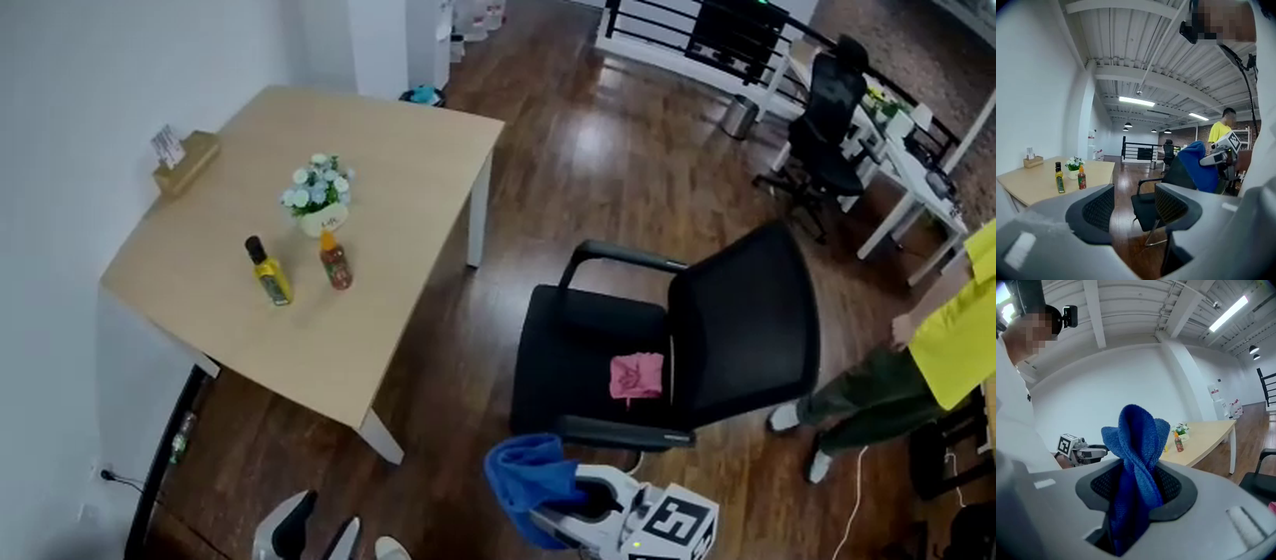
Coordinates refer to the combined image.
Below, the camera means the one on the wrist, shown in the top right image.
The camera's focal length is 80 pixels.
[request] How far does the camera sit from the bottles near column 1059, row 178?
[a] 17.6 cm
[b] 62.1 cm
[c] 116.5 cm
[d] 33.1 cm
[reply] [d]
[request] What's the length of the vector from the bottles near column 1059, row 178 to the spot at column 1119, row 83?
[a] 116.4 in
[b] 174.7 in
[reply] [a]
